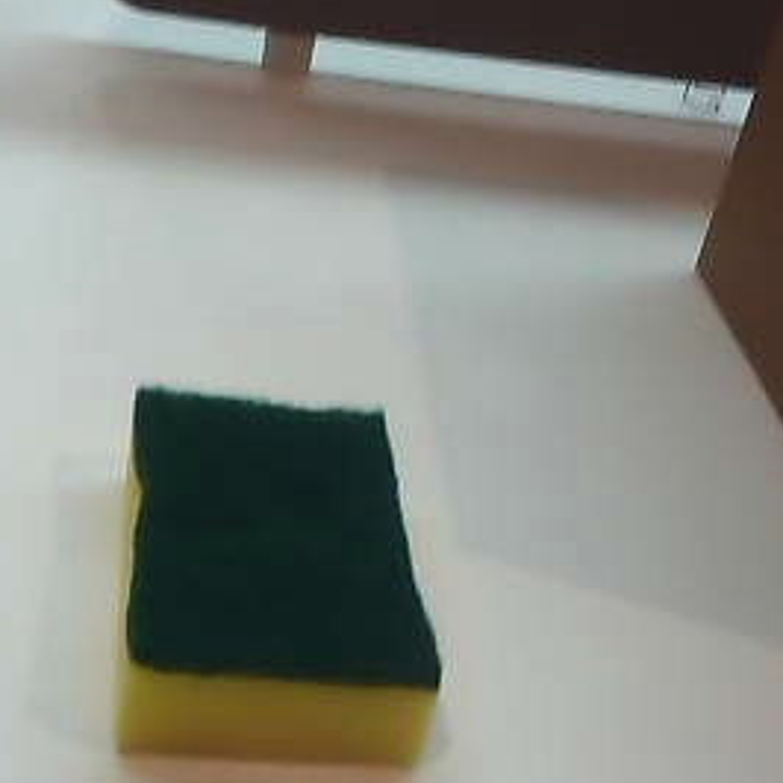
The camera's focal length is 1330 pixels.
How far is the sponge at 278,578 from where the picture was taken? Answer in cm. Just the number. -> 30.8
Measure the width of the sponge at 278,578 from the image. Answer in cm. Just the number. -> 6.8
